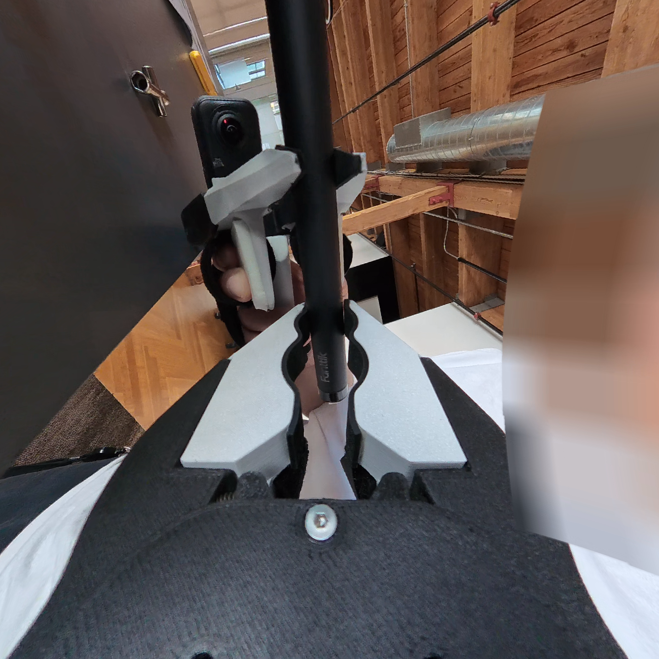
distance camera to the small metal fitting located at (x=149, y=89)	17.3 centimeters
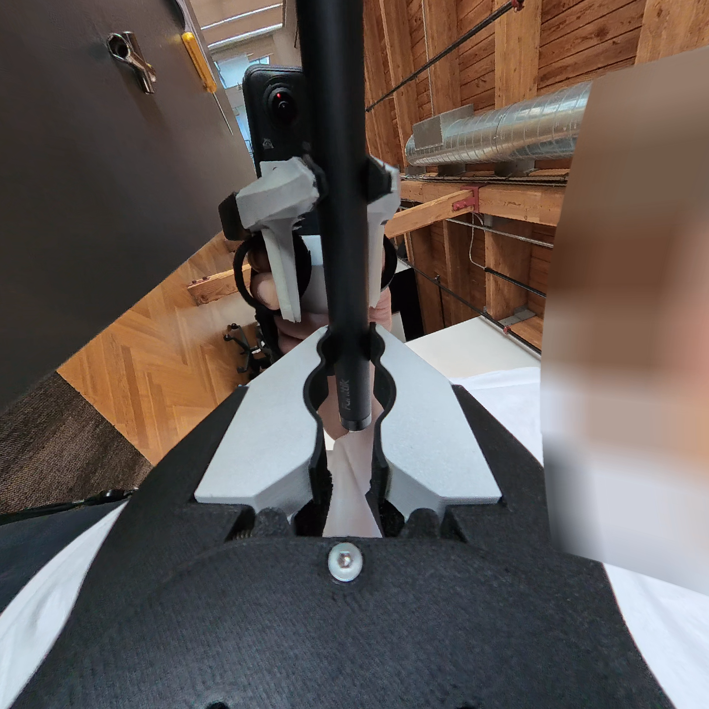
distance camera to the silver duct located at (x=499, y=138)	218.0 centimeters
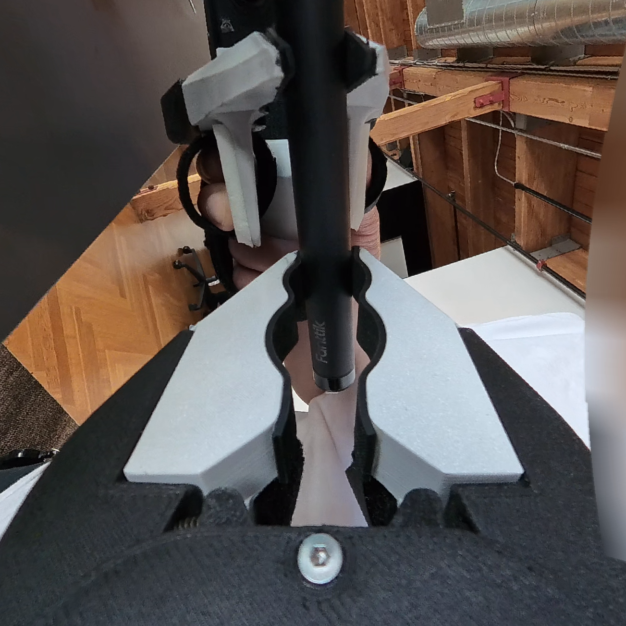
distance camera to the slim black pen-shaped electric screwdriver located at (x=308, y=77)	9.0 centimeters
